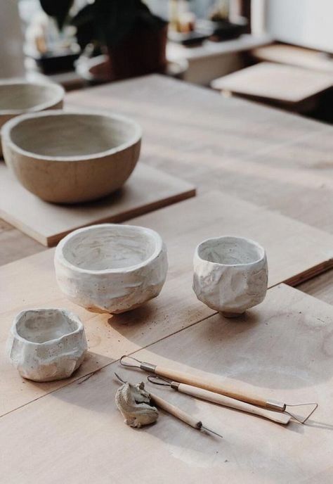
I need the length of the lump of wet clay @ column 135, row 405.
45 millimeters
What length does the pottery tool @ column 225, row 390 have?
194 millimeters
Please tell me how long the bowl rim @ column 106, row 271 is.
118 millimeters
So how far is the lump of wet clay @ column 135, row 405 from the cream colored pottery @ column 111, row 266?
257 millimeters
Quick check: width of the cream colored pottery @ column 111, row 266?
120 millimeters
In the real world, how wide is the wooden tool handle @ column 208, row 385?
8 millimeters
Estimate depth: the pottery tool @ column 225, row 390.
1047 millimeters
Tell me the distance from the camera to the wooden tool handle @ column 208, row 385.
1056 millimeters
